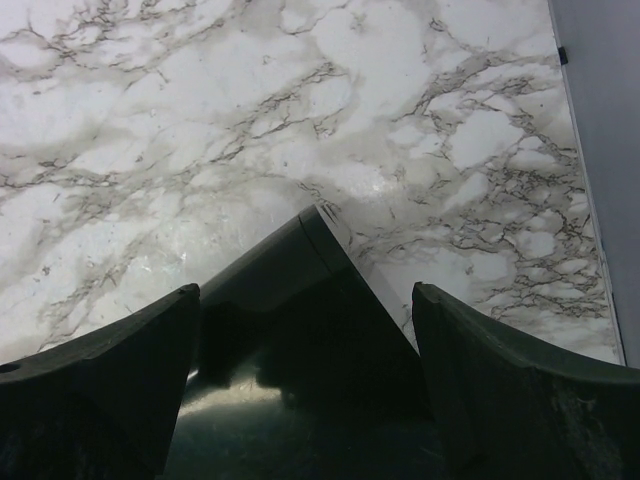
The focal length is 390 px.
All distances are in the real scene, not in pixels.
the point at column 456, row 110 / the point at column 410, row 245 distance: 11.3 cm
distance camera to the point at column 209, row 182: 32.7 cm
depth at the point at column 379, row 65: 31.0 cm
